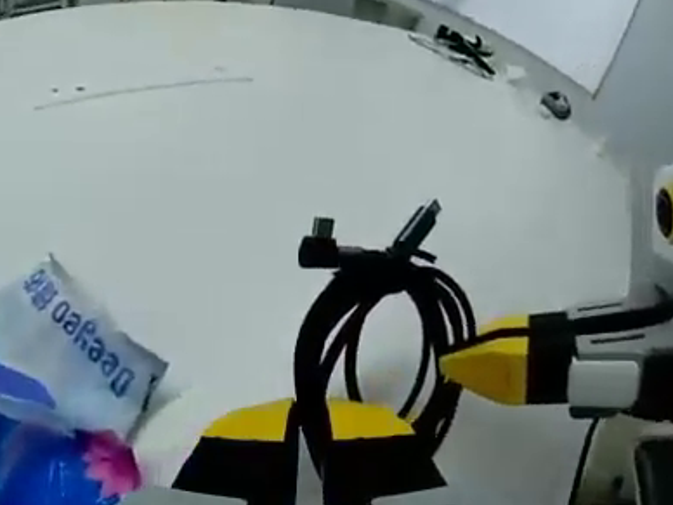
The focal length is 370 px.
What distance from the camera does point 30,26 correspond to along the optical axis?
1.458 feet

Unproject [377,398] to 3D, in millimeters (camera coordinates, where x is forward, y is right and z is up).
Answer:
(199, 24, -84)

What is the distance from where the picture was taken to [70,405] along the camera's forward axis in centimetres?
12.7

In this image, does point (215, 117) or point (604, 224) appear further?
point (604, 224)

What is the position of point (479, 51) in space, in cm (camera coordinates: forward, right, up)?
(137.0, 65.2, 88.0)

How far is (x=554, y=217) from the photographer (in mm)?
473

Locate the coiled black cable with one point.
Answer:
(373, 328)

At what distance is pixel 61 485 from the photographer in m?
0.10

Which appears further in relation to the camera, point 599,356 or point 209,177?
point 209,177

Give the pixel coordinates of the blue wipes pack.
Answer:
[2,434]

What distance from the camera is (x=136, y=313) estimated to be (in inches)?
7.23

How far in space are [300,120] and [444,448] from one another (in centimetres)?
36.1

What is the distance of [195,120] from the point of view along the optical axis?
0.34 m

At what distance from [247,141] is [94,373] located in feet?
0.86

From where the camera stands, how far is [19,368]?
124 mm

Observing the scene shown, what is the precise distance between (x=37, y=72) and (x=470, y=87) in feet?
3.29

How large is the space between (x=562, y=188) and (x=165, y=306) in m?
0.68

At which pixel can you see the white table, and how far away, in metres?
(176, 157), 0.290 metres

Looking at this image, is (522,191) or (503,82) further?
(503,82)

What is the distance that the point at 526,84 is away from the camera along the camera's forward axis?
4.842 ft
